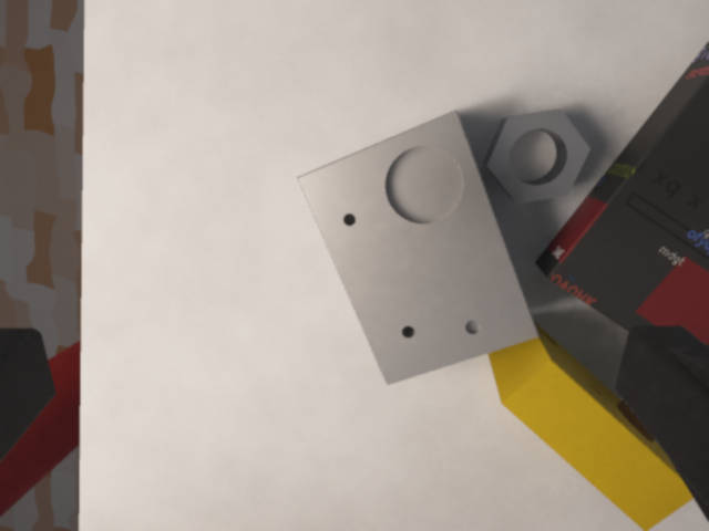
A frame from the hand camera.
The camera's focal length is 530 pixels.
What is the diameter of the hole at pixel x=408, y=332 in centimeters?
0.5 cm

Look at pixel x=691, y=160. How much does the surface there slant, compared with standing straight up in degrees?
90°

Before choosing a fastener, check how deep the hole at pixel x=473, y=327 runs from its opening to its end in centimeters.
0.3 cm

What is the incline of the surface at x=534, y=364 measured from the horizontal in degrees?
90°

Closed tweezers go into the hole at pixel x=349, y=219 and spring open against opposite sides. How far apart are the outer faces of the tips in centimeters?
0.5 cm

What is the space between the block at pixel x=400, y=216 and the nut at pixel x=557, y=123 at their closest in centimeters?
0.5 cm

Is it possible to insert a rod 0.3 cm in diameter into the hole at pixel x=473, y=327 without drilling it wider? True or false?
true

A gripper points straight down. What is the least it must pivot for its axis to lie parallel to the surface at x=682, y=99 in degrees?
1°

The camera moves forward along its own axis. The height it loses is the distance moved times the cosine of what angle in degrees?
16°

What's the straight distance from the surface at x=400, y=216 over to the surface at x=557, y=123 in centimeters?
6.7 cm

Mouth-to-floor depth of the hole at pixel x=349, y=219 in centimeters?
0.8 cm

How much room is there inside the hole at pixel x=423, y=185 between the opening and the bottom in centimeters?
0.4 cm

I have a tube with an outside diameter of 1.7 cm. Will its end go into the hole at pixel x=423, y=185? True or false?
true

